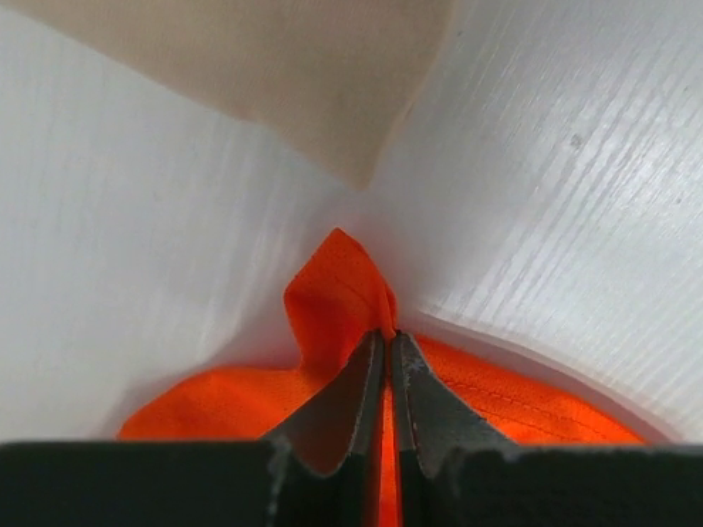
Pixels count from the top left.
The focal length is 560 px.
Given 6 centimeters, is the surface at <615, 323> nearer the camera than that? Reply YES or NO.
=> NO
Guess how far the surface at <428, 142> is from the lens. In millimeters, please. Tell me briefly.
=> Along the camera's viewing axis, the surface at <428, 142> is 132 millimeters out.
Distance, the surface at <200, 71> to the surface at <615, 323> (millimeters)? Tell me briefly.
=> The distance of the surface at <200, 71> from the surface at <615, 323> is about 119 millimeters.
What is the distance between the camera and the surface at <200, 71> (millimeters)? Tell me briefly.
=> The camera is separated from the surface at <200, 71> by 117 millimeters.
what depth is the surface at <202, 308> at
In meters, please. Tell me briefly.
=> Measured from the camera, the surface at <202, 308> is 0.169 meters away.
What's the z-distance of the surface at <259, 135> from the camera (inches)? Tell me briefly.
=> The distance between the lens and the surface at <259, 135> is 5.5 inches.
